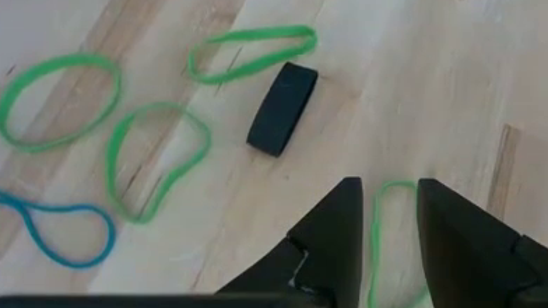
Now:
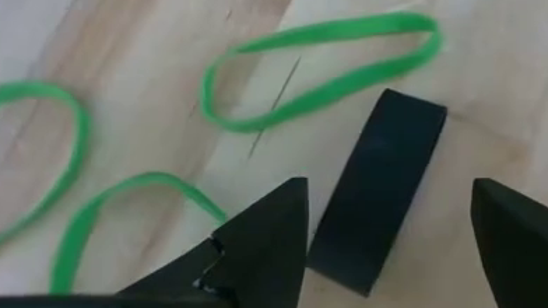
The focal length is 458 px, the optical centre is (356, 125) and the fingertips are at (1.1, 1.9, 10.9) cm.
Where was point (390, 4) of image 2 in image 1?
[290, 21]
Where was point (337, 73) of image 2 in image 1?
[263, 54]
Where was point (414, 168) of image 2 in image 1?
[301, 97]
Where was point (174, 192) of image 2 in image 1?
[173, 113]
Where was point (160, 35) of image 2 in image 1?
[160, 32]
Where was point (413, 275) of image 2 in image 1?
[301, 148]
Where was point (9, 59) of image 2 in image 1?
[64, 41]
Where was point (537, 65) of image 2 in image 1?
[365, 53]
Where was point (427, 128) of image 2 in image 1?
[307, 79]
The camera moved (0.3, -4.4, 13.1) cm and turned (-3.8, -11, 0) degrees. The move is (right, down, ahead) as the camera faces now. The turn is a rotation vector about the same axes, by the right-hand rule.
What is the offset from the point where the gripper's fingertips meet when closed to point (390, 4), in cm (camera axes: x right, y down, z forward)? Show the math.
In image 1: (290, 21)
Lens distortion: small, but the point shifts too little to triangulate reliably
Depth by eye ≈ 15.3 cm
Right of the camera = (x − centre x) × depth / focal length = (390 − 356) × 15.3 / 458 = 1.1 cm
Down from the camera = (y − centre y) × depth / focal length = (4 − 125) × 15.3 / 458 = -4.0 cm
From the fingertips = (right, down, depth) − fingertips = (1.1, -4.0, 15.3) − (1.1, 1.9, 10.9) = (0.0, -5.9, 4.4) cm
Is that point where the fingertips would close? no
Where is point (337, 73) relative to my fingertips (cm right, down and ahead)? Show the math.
In image 1: (263, 54)
Lens distortion: small
Without the rotation = (263, 54) rotated by (3.8, 11, 0) degrees = (352, 24)
Disparity in y = 24 − 73 = -49 px
Pixels from centre = 24 − 125 = -101 px
Depth = (focal length × move down − pixels from centre × move ahead) / disparity = (458 × (-4.4) − (-101) × 13.1) / (-49) = (-2015.2 − (-1323.1)) / (-49) = -692.1 / (-49) = 14.1 cm
Right of the camera = (x − centre x) × depth / focal length = (337 − 356) × 14.1 / 458 = -0.6 cm
Down from the camera = (y − centre y) × depth / focal length = (73 − 125) × 14.1 / 458 = -1.6 cm
From the fingertips = (right, down, depth) − fingertips = (-0.6, -1.6, 14.1) − (1.1, 1.9, 10.9) = (-1.7, -3.5, 3.2) cm
Is that point where the fingertips would close? no
